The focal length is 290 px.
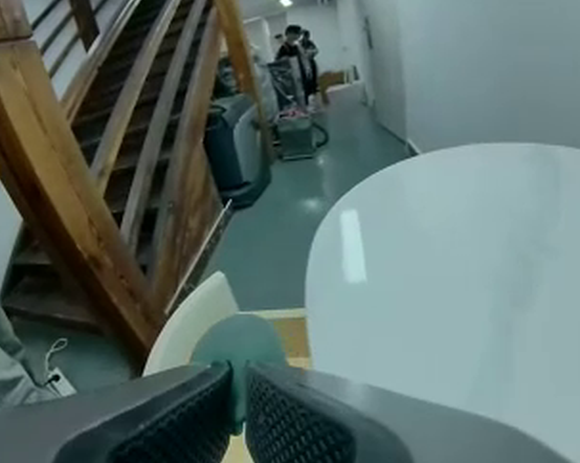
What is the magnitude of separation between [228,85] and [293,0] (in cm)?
199.9

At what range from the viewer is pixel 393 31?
76.47 inches

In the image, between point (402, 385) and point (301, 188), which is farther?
point (301, 188)

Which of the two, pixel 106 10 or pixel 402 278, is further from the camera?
pixel 106 10

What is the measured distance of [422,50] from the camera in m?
1.529

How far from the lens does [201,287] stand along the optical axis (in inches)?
14.00

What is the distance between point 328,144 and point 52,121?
8.400 ft

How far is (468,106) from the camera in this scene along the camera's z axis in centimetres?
115.4

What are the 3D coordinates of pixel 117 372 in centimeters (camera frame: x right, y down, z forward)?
(-69.3, 59.2, 99.5)

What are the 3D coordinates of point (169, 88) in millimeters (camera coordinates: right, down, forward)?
(-503, -618, 1092)

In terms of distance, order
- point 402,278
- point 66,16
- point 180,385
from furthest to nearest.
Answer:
point 66,16 > point 402,278 > point 180,385

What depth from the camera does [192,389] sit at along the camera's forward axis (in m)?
0.080

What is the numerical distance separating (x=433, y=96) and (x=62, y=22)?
3009mm

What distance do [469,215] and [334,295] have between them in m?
0.174

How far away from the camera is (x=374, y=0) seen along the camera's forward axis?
2.132 m

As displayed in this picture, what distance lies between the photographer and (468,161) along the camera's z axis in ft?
1.236

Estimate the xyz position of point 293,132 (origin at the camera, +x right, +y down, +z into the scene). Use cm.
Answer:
(4.7, -87.2, 249.6)

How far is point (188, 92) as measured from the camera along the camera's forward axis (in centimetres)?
146.9

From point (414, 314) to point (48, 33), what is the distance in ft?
9.977

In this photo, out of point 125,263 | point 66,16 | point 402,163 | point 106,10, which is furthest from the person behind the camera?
point 106,10

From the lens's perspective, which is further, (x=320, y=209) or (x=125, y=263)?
(x=320, y=209)

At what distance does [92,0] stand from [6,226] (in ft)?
7.868

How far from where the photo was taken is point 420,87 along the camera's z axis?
1.714 meters
